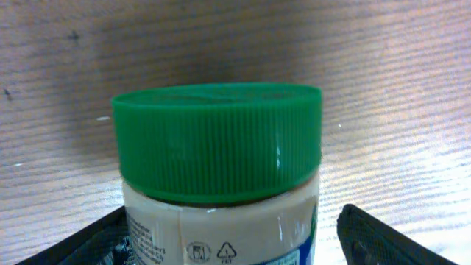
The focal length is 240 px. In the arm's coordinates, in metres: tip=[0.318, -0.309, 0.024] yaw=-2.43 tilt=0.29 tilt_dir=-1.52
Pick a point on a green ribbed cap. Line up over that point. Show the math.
Green ribbed cap: at (219, 140)
Spot straight below the gripper: (224, 182)
Gap right in the picture ≈ -0.009 m
Gap up in the picture ≈ 0.039 m
Picture right, in the arm's axes = (cos(yaw), sin(yaw)) = (cos(-2.43), sin(-2.43)) = (-0.757, -0.653)
Picture up, in the arm's axes = (-sin(yaw), cos(yaw)) = (0.653, -0.757)
Move = gap right × picture right + gap up × picture up = -0.009 × (-0.757, -0.653) + 0.039 × (0.653, -0.757) = (0.032, -0.024) m
Target = tip + move = (0.318, -0.309) + (0.032, -0.024) = (0.350, -0.333) m
Distance to move = √(0.032² + (-0.024)²) = 0.040 m
Lined up already (within 0.02 m)? 0.040 ≥ 0.02, so no
